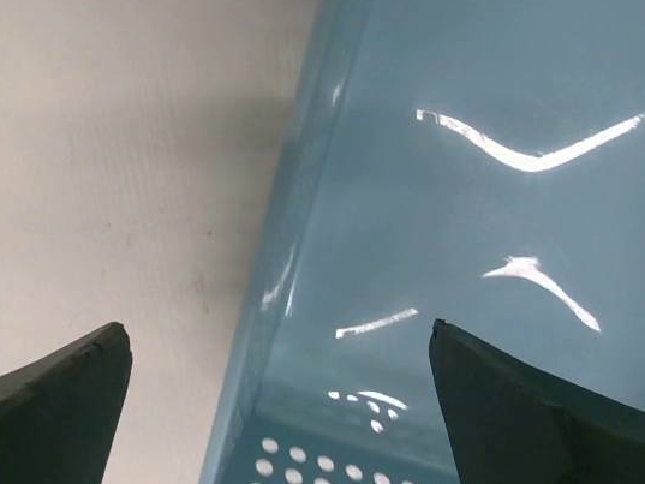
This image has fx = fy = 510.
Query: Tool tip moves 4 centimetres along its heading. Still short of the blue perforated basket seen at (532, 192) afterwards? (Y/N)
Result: Y
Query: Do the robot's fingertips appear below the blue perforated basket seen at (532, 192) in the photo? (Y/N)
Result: Y
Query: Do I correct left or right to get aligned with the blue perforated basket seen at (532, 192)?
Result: Right
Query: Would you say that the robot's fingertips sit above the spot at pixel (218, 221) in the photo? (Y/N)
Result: N
